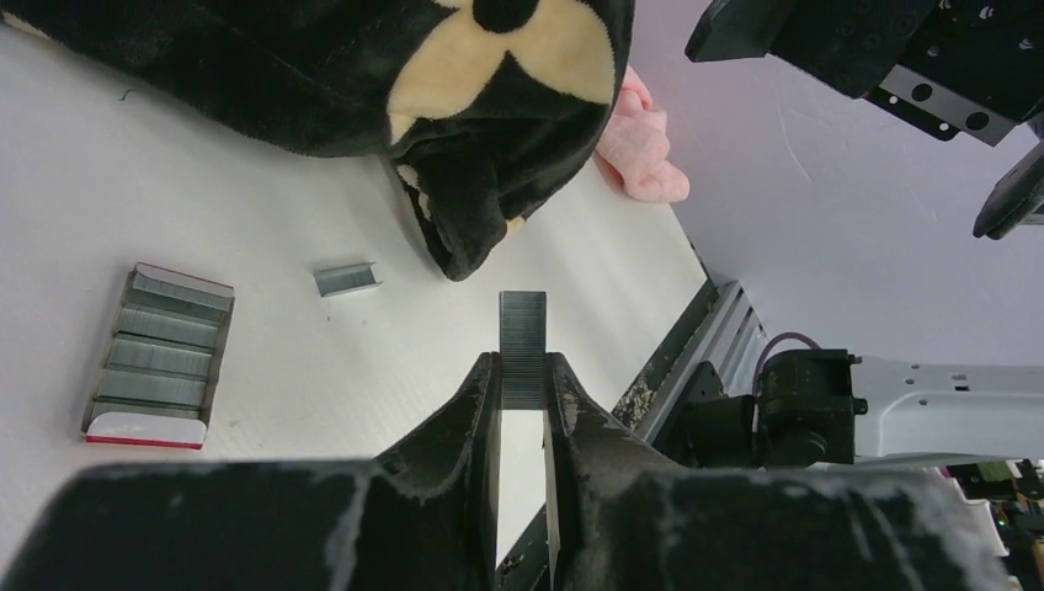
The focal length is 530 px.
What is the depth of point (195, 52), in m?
0.223
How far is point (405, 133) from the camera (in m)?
0.279
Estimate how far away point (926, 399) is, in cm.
36.7
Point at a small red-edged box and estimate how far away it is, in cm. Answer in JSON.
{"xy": [150, 405], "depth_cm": 20.6}
